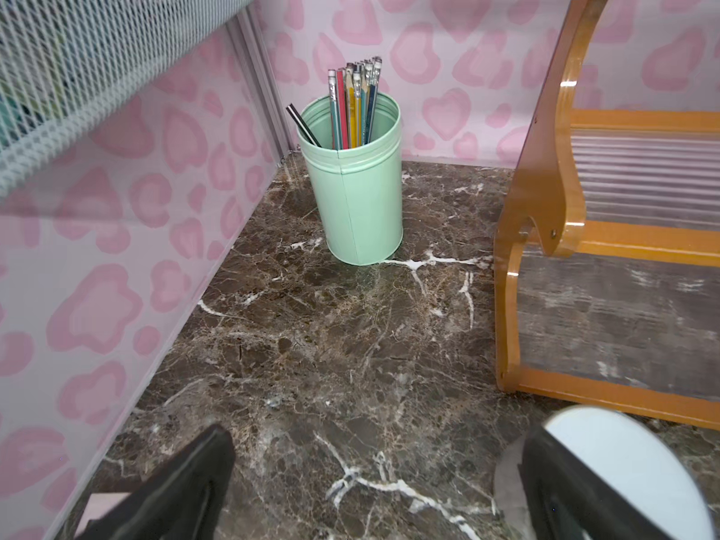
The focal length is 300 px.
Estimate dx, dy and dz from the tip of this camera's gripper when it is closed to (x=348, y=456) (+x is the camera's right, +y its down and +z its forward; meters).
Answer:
(-0.014, 0.104, 0.174)

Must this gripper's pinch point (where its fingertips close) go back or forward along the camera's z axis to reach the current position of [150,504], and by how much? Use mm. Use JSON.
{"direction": "back", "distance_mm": 32}

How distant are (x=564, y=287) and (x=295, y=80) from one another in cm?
47.5

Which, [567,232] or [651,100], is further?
[651,100]

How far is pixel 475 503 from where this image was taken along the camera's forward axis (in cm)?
23.7

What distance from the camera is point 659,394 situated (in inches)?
9.49

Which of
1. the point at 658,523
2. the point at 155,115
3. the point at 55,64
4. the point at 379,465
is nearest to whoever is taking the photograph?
the point at 658,523

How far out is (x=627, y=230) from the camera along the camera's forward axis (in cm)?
17.3

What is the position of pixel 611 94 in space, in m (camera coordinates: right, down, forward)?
(0.321, -0.209, 0.368)

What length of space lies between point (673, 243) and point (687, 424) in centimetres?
19.0

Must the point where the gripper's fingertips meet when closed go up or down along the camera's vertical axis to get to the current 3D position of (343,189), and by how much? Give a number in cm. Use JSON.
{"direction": "up", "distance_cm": 12.3}

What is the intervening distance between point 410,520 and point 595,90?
0.496m

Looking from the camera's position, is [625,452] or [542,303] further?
[542,303]

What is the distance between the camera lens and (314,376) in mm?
314

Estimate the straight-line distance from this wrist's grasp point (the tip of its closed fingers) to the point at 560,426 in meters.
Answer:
0.146

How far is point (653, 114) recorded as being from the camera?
230 millimetres

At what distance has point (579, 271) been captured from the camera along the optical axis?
1.095ft

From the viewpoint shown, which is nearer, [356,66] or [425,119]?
[356,66]

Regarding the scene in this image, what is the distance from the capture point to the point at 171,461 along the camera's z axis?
7.5cm

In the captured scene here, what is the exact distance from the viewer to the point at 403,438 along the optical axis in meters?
0.270

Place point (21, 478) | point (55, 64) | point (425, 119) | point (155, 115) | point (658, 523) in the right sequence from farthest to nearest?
point (425, 119)
point (155, 115)
point (21, 478)
point (55, 64)
point (658, 523)

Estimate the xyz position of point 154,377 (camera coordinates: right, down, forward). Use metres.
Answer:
(-0.221, 0.109, 0.336)

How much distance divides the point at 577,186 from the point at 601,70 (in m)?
0.304

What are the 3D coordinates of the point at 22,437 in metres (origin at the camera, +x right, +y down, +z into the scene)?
(-0.305, 0.142, 0.288)

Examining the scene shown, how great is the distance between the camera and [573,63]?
19.6 cm

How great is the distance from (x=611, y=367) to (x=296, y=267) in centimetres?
35.5

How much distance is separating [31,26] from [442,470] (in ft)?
1.309
